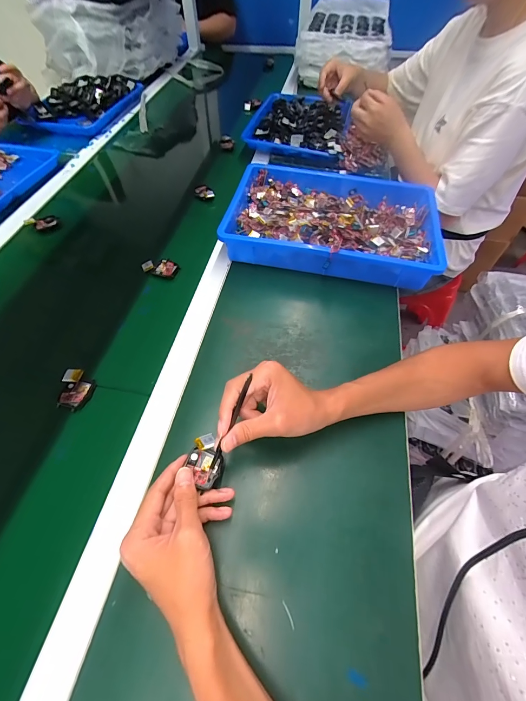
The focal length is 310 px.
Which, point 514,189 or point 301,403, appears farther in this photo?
point 514,189

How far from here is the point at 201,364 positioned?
44.7cm

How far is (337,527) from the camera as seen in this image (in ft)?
1.123

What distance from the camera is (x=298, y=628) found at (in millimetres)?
294

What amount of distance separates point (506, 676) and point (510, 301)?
0.626m

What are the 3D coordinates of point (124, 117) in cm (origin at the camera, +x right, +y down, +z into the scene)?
(-39.9, -67.2, 90.0)

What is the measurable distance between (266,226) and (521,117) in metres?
0.502

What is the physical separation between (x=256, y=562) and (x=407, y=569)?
0.502 ft

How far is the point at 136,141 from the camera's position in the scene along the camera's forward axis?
118.7cm

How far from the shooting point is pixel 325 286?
54.9 centimetres

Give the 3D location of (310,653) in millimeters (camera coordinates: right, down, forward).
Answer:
(43, 276, 284)

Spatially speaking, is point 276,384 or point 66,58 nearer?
point 276,384

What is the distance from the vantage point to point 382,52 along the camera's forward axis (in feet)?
3.148

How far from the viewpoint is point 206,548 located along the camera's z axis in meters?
0.276

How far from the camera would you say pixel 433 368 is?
38.6 centimetres

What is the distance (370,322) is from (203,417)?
301 mm

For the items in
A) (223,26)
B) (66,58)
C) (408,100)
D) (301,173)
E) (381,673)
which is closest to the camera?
(381,673)

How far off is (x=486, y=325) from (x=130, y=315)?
710mm

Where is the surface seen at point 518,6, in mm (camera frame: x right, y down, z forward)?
(471, -635, 576)

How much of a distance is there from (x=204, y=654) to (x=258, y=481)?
15.6cm

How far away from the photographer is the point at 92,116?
0.889 metres

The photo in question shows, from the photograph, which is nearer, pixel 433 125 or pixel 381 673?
pixel 381 673

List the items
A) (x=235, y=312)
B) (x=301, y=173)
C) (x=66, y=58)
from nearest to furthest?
1. (x=235, y=312)
2. (x=301, y=173)
3. (x=66, y=58)
